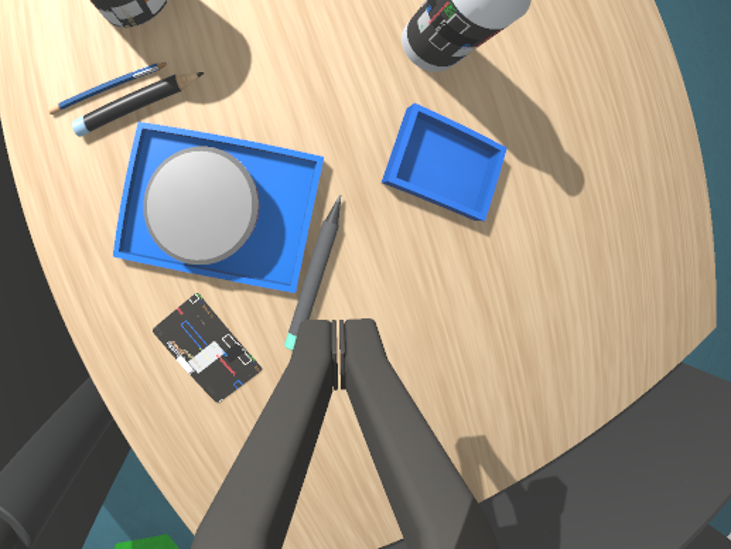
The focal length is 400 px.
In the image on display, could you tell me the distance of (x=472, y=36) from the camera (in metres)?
0.239

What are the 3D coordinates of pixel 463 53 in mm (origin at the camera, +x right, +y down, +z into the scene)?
(77, -170, 274)

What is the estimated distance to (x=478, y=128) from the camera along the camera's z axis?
0.339 meters

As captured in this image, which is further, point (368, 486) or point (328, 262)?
point (368, 486)

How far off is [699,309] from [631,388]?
7.05 inches

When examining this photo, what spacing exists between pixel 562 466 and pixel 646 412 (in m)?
0.180

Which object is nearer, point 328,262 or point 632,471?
point 328,262

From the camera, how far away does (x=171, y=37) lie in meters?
0.266

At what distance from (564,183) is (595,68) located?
14.8cm

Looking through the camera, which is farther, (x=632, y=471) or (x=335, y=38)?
(x=632, y=471)

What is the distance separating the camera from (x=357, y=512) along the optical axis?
1.234 ft

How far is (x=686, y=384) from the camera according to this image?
542 millimetres

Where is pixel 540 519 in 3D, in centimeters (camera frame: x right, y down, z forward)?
(24.4, 33.6, 44.9)

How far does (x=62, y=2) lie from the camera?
231 mm

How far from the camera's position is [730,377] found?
1658 mm

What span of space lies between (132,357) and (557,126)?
0.455 meters

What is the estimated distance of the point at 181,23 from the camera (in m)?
0.266
